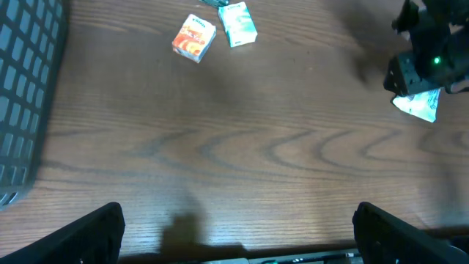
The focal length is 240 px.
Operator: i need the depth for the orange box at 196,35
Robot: Looks like 418 millimeters.
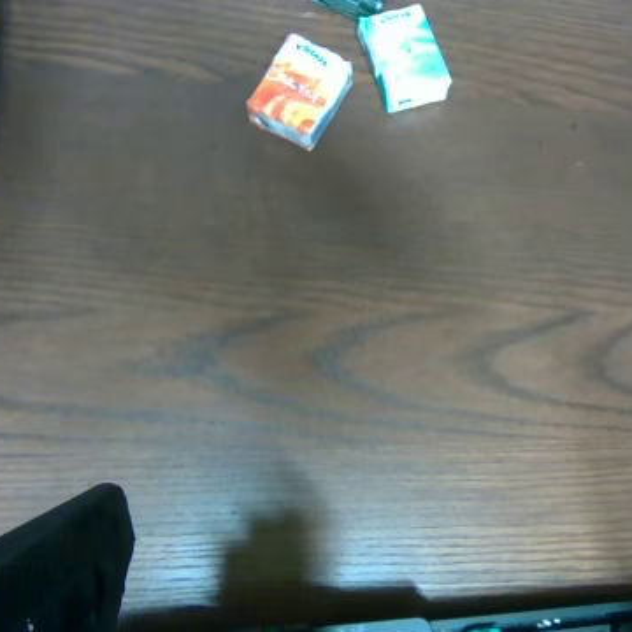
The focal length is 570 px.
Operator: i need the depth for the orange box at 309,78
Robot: Looks like 420 millimeters.
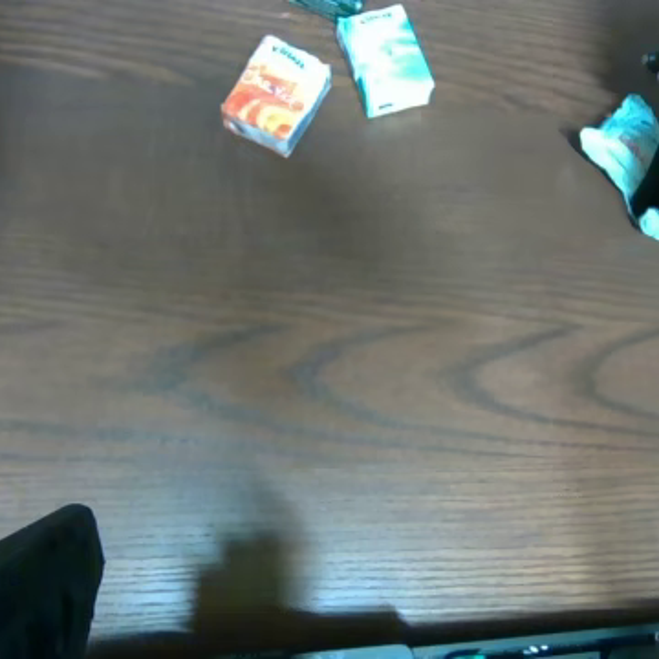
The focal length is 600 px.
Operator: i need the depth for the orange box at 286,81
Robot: Looks like 421 millimeters.
